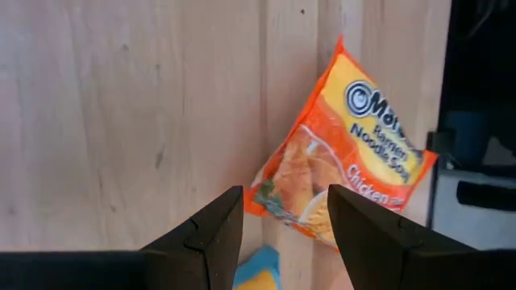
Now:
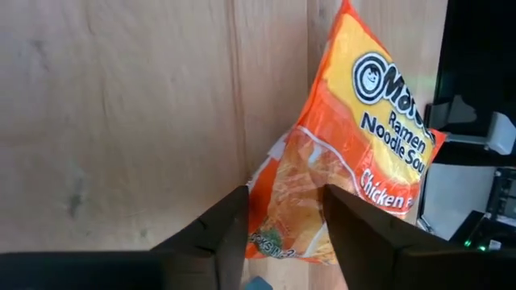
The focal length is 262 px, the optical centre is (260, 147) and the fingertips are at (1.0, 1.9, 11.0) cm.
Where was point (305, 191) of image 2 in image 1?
[303, 171]
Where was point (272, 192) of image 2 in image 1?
[279, 168]
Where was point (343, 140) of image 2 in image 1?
[334, 139]
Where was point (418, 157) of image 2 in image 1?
[401, 164]
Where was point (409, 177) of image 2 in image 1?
[392, 179]
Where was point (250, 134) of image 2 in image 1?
[270, 129]
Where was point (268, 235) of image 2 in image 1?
[273, 199]
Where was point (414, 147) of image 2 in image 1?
[398, 155]
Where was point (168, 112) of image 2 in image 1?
[218, 110]
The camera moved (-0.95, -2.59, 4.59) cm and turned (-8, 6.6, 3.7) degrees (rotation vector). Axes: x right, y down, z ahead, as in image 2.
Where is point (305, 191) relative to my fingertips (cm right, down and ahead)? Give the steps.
Match in image 1: (303, 171)
Lens distortion: small
Corrected for the turn = (303, 171) rotated by (8, -6.6, -3.7) degrees = (273, 132)
Shift in y = 132 - 191 = -59 px
Pixels from centre = 132 - 147 = -15 px
Depth = (focal length * move down - pixels from centre * move ahead) / shift = (262 * (-2.59) - (-15) * 4.59) / (-59) = (-678.58 - (-68.85)) / (-59) = -609.73 / (-59) = 10.3 cm
Right of the camera = (x - centre x) * depth / focal length = (305 - 260) * 10.3 / 262 = 1.8 cm
Down from the camera = (y - centre y) * depth / focal length = (191 - 147) * 10.3 / 262 = 1.7 cm
Offset = (right, down, depth) - fingertips = (1.8, 1.7, 10.3) - (1.0, 1.9, 11.0) = (0.8, -0.2, -0.7) cm
Between the fingers? yes
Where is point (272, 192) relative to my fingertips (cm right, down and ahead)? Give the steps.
Match in image 1: (279, 168)
Lens distortion: small
Corrected for the turn = (279, 168) rotated by (8, -6.6, -3.7) degrees = (249, 131)
Shift in y = 131 - 192 = -61 px
Pixels from centre = 131 - 147 = -16 px
Depth = (focal length * move down - pixels from centre * move ahead) / shift = (262 * (-2.59) - (-16) * 4.59) / (-61) = (-678.58 - (-73.44)) / (-61) = -605.14 / (-61) = 9.9 cm
Right of the camera = (x - centre x) * depth / focal length = (272 - 260) * 9.9 / 262 = 0.5 cm
Down from the camera = (y - centre y) * depth / focal length = (192 - 147) * 9.9 / 262 = 1.7 cm
Offset = (right, down, depth) - fingertips = (0.5, 1.7, 9.9) - (1.0, 1.9, 11.0) = (-0.5, -0.2, -1.1) cm
Between the fingers? yes
